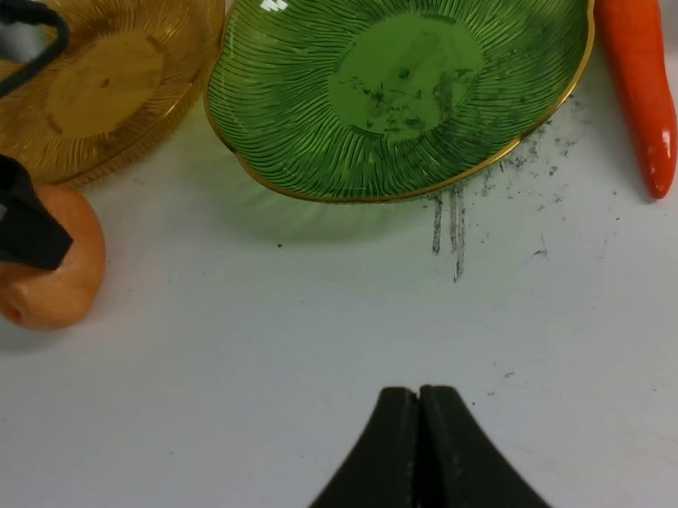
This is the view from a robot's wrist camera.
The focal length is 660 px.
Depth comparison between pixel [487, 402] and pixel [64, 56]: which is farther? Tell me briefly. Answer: That's pixel [64, 56].
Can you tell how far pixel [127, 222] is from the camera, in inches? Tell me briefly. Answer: It's 18.7 in away.
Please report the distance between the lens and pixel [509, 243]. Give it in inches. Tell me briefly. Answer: Somewhere near 14.4 in.
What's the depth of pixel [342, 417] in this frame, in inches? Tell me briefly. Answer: Pixel [342, 417] sits about 13.9 in away.
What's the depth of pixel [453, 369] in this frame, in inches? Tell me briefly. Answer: It's roughly 13.5 in from the lens.
